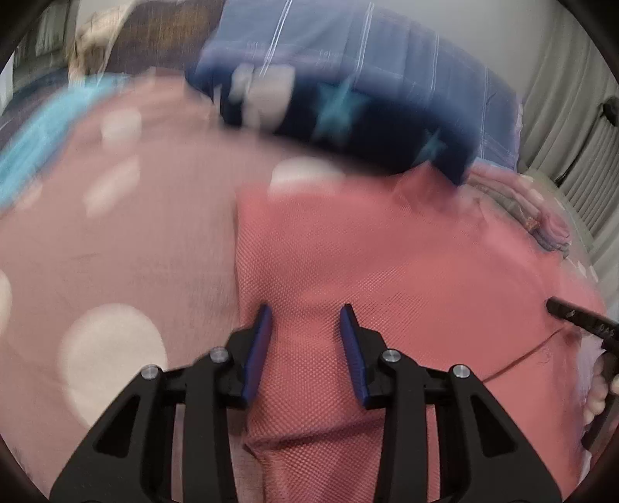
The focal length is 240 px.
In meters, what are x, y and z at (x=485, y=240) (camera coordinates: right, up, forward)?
(0.182, 0.011, 0.193)

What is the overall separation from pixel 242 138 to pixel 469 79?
1.084 metres

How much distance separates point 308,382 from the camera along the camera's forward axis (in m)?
0.085

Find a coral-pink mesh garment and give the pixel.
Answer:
(387, 263)

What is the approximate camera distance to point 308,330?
102 mm

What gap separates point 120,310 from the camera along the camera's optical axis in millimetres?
89

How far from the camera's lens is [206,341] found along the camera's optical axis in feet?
0.304

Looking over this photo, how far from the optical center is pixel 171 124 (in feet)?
0.821

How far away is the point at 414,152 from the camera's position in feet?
0.603

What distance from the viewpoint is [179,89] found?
312mm

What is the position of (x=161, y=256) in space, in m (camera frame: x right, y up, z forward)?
(-0.080, -0.003, 0.114)

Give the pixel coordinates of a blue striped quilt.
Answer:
(368,47)

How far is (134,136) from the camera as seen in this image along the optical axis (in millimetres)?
228

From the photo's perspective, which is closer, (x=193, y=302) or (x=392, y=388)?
(x=392, y=388)

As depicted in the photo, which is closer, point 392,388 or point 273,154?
point 392,388

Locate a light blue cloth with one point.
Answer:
(50, 128)

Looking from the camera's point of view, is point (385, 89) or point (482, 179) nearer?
point (385, 89)

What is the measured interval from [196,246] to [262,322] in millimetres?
61

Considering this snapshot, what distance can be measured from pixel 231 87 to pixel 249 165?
12.2 centimetres
